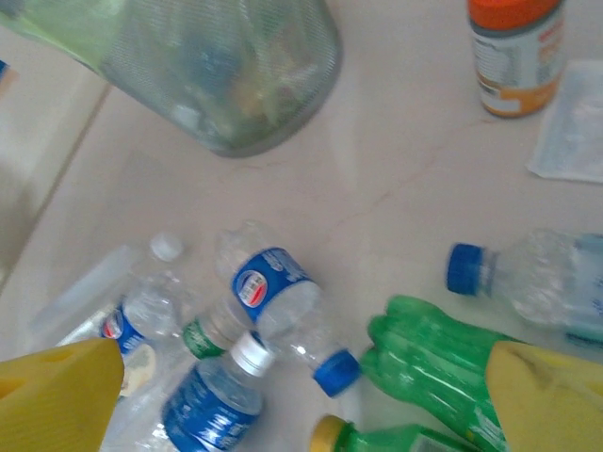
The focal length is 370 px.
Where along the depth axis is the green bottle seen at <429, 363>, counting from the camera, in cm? 20.0 cm.
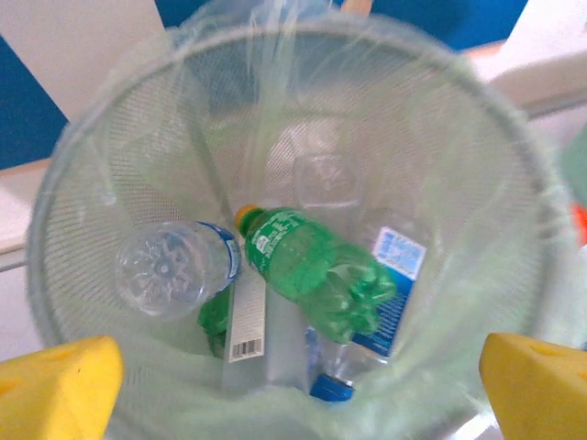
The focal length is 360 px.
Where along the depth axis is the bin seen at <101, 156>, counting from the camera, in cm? 21.6 cm.
